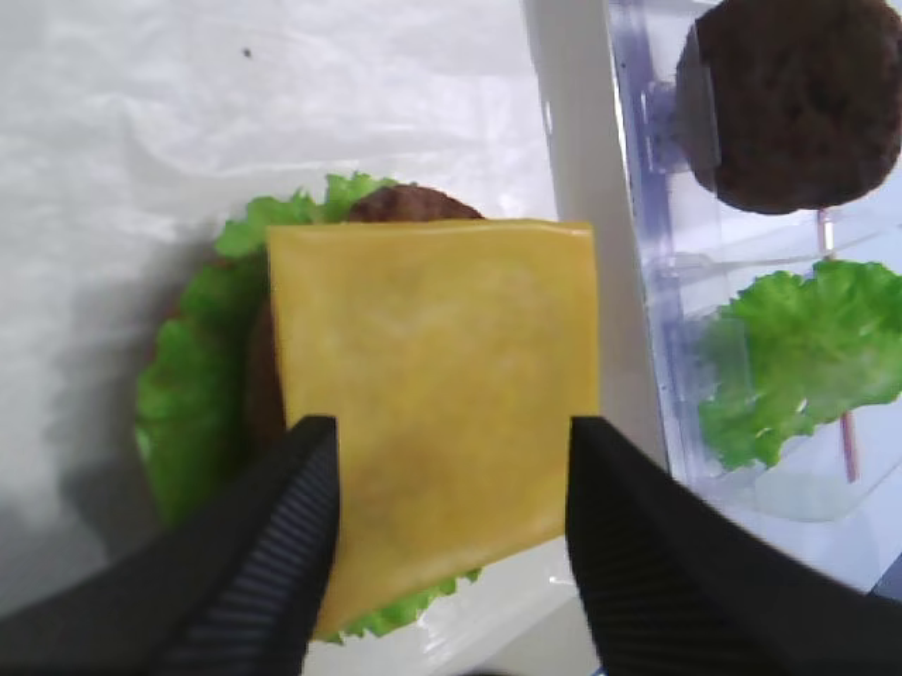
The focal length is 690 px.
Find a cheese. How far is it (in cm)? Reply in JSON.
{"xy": [446, 337], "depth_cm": 15.9}
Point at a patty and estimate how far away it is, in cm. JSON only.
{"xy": [396, 203], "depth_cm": 15.9}
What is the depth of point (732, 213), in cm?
33.3
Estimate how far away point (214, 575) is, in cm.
6.9
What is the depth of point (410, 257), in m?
0.154
